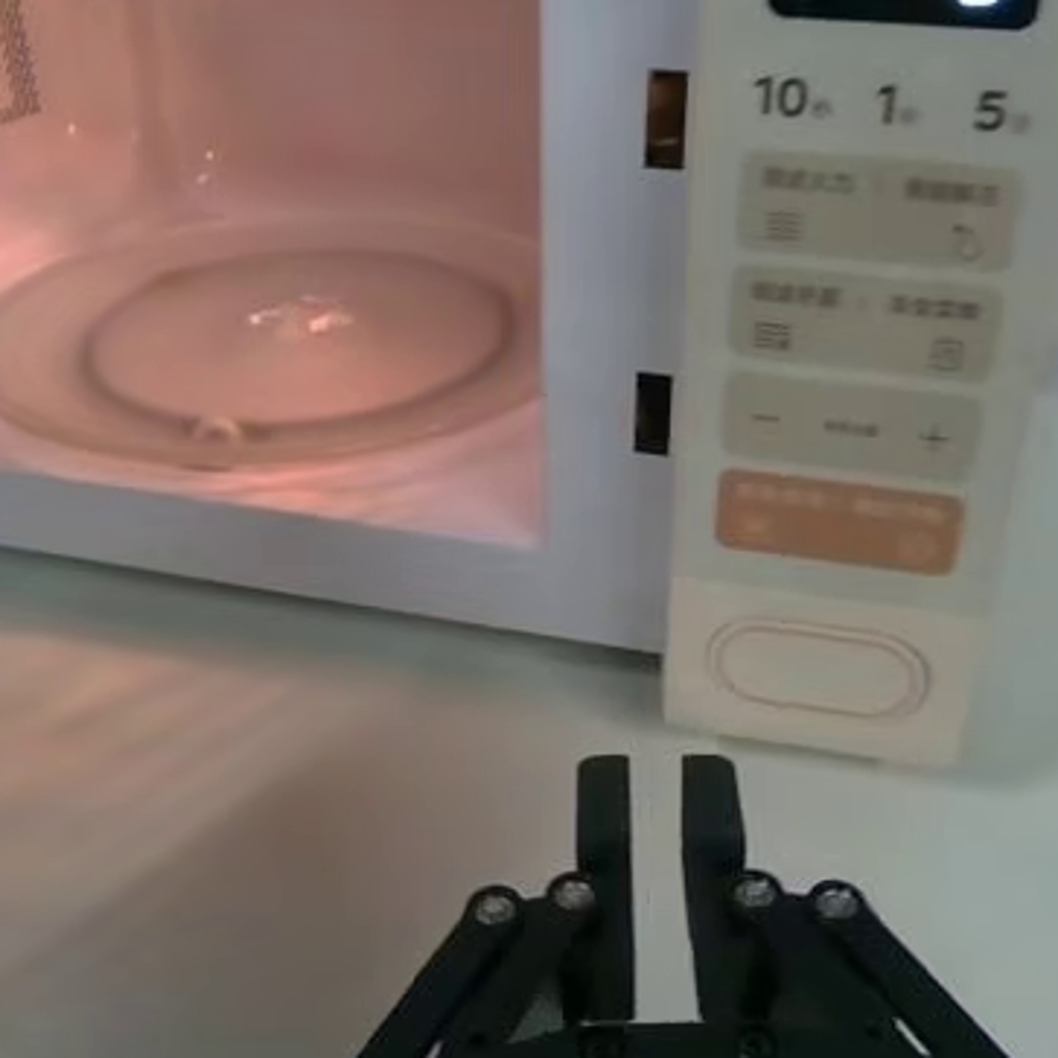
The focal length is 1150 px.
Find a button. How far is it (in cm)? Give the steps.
Pixel: (849, 426)
Opposite edges: (723, 413), (975, 440)
Apparent size = √((975 − 723)² + (440 − 413)²) = 253 px
Physical size ≈ 5.8 cm
Depth = focal length × physical size / apparent size = 1150 × 5.8 / 253 = 26.4 cm
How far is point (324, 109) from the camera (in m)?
0.596
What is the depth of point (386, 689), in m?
0.351
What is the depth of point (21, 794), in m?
0.312
